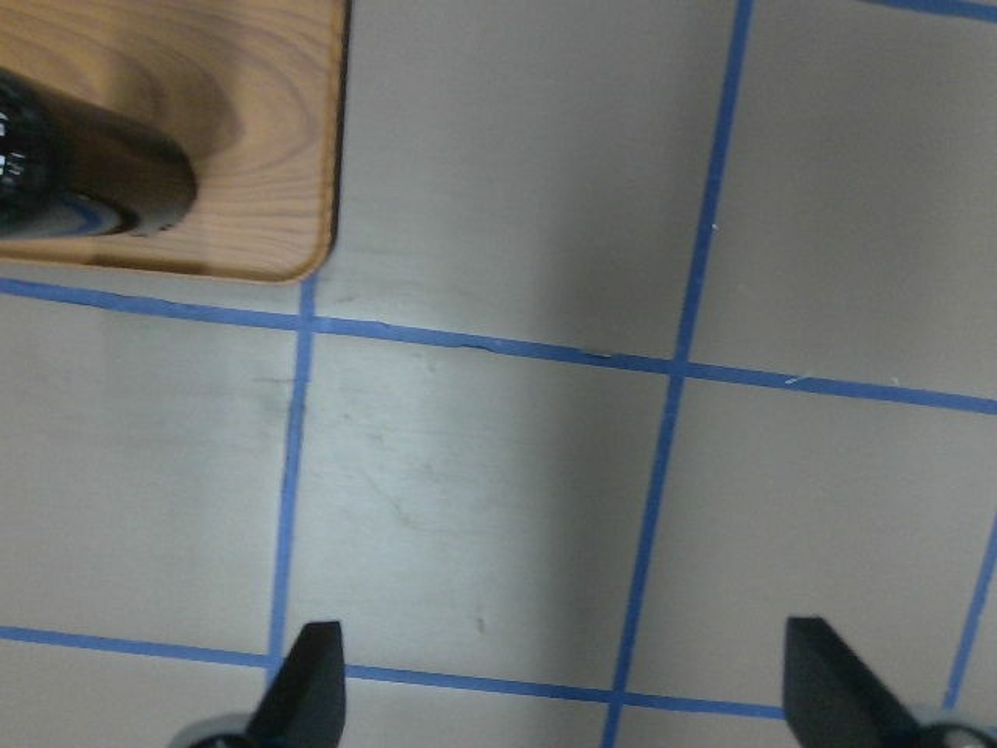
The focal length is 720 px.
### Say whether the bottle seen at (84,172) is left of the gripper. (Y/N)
Y.

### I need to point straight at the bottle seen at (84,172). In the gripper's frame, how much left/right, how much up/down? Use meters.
Left 0.196 m, up 0.130 m.

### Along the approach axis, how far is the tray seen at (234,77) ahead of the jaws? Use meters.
Roughly 0.291 m.

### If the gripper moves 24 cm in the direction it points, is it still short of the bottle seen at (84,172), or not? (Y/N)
N.

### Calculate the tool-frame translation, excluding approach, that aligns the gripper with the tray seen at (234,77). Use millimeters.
Left 172 mm, up 206 mm.

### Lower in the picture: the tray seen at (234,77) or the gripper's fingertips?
The gripper's fingertips.

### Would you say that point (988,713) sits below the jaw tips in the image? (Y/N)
Y.

